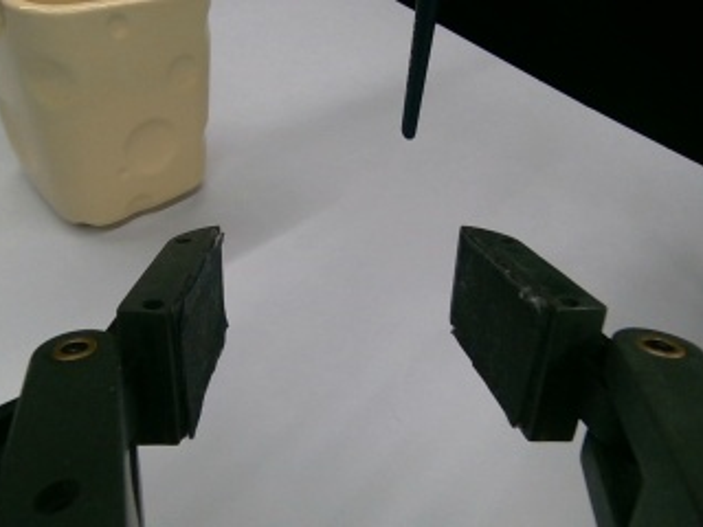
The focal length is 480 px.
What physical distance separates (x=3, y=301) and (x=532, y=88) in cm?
45.2

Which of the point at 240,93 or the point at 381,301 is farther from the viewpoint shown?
the point at 240,93

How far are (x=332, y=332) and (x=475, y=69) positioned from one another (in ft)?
1.117

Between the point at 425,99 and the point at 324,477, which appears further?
the point at 425,99

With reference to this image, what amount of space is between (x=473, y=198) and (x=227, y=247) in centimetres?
16.9

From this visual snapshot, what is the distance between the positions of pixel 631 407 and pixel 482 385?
16.6 centimetres

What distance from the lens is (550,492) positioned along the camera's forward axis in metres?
0.203

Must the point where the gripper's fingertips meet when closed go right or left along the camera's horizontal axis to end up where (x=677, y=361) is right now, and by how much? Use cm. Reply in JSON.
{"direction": "right", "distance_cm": 4.8}

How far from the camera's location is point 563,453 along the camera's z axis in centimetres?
21.7

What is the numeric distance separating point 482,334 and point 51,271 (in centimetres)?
19.9

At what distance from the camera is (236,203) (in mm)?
268

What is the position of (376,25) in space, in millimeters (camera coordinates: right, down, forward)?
(24, -236, 474)

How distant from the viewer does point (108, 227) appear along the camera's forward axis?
23.5 centimetres

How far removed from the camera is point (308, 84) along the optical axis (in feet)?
1.216

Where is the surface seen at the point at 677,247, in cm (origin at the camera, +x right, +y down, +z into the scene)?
(22.1, -1.1, 34.3)

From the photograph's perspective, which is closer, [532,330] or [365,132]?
[532,330]

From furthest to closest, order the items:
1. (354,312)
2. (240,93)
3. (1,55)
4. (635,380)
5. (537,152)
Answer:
(537,152) > (240,93) > (354,312) > (1,55) > (635,380)

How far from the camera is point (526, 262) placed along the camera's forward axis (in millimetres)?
94

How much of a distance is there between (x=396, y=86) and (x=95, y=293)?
294mm

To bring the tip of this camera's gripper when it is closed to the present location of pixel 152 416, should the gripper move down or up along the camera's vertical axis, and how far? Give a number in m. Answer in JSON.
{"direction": "down", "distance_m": 0.023}

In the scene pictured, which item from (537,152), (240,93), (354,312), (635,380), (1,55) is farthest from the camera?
(537,152)

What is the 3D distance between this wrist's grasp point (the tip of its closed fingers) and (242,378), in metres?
0.111

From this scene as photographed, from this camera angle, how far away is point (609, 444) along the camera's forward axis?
3.02 inches

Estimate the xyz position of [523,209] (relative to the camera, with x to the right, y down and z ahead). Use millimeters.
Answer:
(114, -36, 329)

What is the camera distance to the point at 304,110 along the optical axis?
345 millimetres

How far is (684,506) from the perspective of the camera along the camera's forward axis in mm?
54

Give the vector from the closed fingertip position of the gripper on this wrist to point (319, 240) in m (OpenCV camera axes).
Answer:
(-0.018, -0.015, 0.153)
